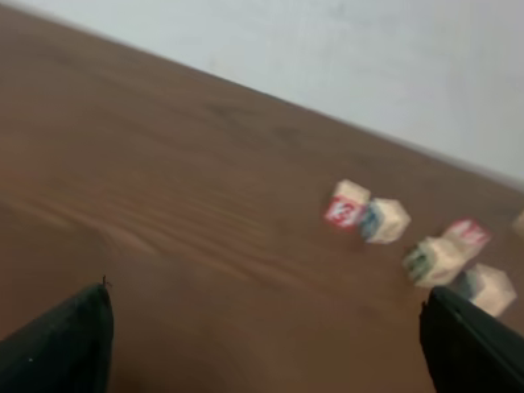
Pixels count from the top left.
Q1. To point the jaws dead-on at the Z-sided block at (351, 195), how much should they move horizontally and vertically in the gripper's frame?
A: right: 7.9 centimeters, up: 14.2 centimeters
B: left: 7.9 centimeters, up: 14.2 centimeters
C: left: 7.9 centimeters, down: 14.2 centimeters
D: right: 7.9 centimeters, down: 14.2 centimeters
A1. D

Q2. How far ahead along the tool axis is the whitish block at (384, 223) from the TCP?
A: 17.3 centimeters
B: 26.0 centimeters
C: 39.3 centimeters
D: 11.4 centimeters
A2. B

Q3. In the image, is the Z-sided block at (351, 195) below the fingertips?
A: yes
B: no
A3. B

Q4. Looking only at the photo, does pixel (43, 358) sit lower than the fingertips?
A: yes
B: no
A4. A

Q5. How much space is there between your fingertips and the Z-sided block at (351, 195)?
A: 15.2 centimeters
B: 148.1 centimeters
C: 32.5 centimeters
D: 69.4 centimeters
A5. C

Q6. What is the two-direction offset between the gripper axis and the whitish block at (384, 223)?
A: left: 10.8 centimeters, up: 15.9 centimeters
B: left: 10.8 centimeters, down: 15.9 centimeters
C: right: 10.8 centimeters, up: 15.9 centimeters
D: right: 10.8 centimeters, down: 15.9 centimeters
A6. D

